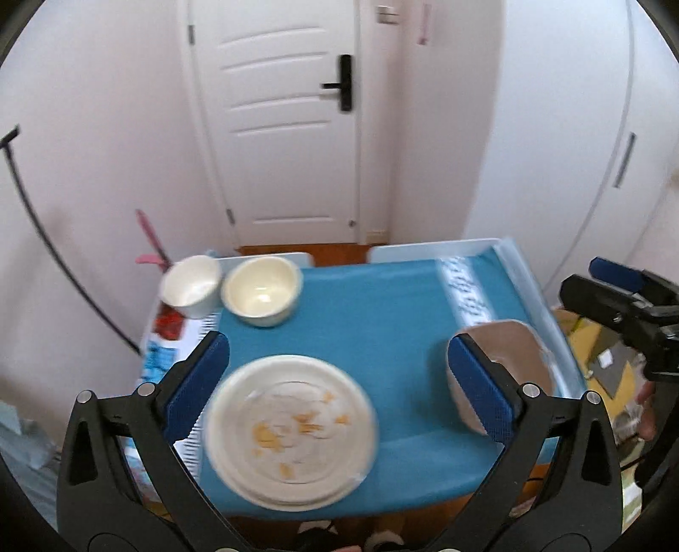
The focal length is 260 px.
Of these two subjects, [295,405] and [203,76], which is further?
[203,76]

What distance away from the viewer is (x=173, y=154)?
0.920 meters

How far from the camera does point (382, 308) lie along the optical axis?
399mm

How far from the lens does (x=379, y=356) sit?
34.8 centimetres

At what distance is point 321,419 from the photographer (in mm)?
280

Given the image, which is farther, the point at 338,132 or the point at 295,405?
the point at 338,132

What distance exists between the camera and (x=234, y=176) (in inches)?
49.69

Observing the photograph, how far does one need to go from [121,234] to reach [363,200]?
1208 mm

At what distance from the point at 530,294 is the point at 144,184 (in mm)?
1207

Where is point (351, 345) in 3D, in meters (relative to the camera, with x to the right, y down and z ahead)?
(0.015, 0.111, 0.362)

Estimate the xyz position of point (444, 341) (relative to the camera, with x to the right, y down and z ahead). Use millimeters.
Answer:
(152, 108, 351)

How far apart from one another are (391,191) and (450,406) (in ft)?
3.961

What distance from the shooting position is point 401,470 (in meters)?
0.237

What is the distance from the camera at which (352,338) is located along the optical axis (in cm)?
36.9

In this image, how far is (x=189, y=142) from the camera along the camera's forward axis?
3.381 feet

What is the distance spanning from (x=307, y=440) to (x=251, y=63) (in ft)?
4.103

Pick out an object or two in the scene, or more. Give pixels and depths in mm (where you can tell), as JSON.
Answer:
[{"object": "pink utensil", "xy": [150, 233]}, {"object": "white door", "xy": [280, 128], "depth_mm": 1074}]

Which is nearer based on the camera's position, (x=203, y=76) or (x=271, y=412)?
(x=271, y=412)
